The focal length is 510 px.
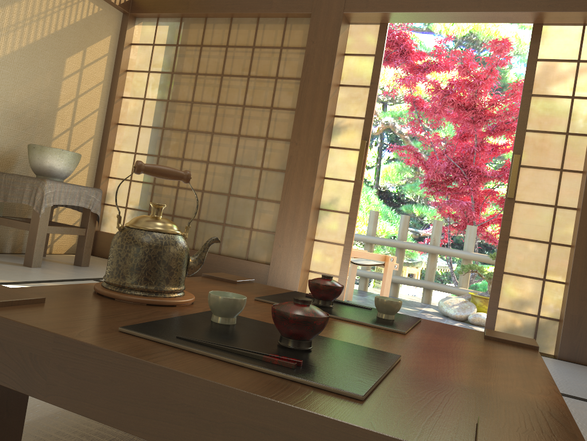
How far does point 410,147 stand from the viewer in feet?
23.2

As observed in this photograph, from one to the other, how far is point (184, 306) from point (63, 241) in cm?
375

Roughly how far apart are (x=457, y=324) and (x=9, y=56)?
172 inches

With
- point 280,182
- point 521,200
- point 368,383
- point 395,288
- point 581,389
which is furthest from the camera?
point 395,288

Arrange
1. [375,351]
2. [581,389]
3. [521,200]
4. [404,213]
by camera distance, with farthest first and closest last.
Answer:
[404,213], [521,200], [581,389], [375,351]

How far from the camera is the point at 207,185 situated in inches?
170

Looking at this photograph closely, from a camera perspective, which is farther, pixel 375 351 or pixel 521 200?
pixel 521 200

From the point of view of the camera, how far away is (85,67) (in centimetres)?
435

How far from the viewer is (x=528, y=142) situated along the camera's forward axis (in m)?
3.53

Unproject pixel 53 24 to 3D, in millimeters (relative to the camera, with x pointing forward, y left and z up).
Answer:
(3990, 1887, 1532)

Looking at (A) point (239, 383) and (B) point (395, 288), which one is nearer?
(A) point (239, 383)

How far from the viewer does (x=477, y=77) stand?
5.81 m

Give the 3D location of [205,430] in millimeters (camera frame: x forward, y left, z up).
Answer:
(636, 110, -262)

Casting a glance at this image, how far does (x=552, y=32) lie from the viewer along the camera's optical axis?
352 cm

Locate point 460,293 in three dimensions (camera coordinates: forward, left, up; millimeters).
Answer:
(5959, -1952, -850)

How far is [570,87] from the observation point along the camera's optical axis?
3.46 meters

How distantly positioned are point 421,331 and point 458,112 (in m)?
5.49

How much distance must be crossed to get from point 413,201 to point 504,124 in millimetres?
3597

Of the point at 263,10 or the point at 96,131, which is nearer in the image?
the point at 263,10

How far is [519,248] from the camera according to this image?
351 cm

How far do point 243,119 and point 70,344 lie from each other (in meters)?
3.65

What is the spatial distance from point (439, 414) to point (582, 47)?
142 inches

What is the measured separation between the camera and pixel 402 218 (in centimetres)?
637
